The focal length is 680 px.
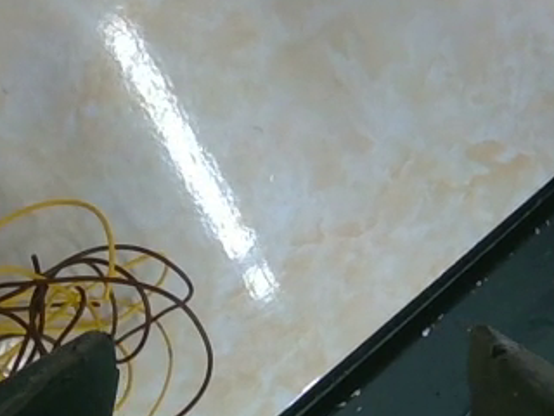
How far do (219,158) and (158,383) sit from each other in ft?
0.341

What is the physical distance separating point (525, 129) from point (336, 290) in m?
0.158

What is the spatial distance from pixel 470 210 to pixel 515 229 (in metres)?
0.040

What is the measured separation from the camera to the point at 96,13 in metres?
0.274

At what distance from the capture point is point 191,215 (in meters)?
0.300

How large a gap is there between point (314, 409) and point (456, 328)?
100mm

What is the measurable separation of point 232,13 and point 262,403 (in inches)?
7.15

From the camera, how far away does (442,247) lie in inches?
14.77

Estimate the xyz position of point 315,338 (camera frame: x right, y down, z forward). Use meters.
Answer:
(0.020, 0.066, 0.338)

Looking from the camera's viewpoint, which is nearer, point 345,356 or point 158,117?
point 158,117

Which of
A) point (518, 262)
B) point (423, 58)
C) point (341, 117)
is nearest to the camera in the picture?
point (341, 117)

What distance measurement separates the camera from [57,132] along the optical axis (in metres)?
0.269

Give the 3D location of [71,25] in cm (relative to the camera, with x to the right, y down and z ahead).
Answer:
(-8.0, -7.1, 26.9)

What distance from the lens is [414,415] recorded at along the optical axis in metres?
0.369

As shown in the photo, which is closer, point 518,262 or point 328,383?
point 328,383

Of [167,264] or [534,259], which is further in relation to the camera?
[534,259]

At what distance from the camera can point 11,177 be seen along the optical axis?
0.262m

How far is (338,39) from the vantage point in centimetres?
33.1

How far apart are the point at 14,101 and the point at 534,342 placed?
324mm

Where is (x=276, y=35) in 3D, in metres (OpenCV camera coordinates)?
(0.000, -0.078, 0.315)

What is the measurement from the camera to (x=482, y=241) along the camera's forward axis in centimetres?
39.1

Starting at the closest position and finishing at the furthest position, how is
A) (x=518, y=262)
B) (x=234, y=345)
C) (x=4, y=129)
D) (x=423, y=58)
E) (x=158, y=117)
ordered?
(x=4, y=129) < (x=158, y=117) < (x=234, y=345) < (x=423, y=58) < (x=518, y=262)

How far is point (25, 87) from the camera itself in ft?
0.860
